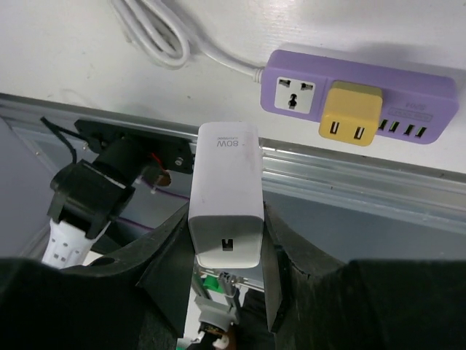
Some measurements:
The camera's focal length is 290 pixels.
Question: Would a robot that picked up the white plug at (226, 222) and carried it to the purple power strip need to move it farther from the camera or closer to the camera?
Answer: Farther

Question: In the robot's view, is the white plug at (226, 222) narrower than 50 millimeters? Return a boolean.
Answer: True

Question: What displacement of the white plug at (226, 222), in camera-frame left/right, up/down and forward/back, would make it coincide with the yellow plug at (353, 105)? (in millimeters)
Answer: 90 millimeters right, 70 millimeters up and 95 millimeters forward

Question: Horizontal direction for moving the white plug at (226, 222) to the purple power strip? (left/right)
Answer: Right

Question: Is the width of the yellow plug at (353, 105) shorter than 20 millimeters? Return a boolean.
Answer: False

